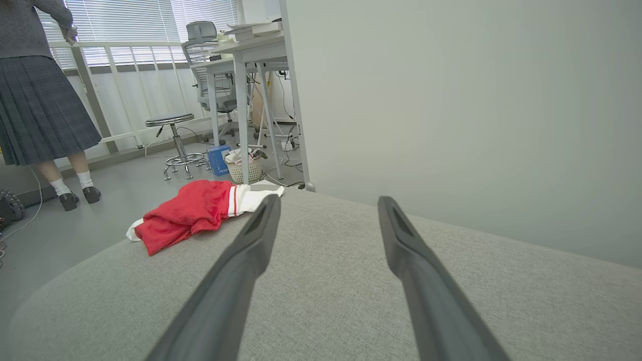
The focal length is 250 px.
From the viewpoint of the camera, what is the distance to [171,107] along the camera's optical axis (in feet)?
9.66

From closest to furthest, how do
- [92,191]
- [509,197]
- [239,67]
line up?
[509,197] < [239,67] < [92,191]

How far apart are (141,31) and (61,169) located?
1614 mm

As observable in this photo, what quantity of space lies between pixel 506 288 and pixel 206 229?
427 millimetres

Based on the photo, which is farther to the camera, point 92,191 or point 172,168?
point 172,168

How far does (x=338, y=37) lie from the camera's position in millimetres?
630

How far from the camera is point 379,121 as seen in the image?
64.4cm

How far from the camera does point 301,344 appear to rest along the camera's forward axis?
0.23 m

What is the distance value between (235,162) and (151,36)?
221.4 cm

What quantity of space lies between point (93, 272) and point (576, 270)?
0.69 m

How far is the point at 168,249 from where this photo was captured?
0.41 m

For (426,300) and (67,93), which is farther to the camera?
(67,93)

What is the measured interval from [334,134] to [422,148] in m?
0.27

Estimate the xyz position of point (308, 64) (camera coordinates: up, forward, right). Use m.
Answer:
(0.339, 0.726, -0.033)

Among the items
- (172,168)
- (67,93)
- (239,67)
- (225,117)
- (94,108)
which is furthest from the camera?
(225,117)

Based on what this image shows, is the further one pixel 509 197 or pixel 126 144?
pixel 126 144

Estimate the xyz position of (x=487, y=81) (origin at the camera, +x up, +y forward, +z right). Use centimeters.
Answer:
(18.7, 46.6, 32.2)

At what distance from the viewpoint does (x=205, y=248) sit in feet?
1.30

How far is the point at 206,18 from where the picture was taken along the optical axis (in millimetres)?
2993

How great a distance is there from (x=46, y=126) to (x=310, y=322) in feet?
6.43

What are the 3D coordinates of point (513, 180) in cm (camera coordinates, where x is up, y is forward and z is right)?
(-0.2, 49.8, 39.8)

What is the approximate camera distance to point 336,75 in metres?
0.68

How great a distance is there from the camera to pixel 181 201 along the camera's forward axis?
16.78 inches
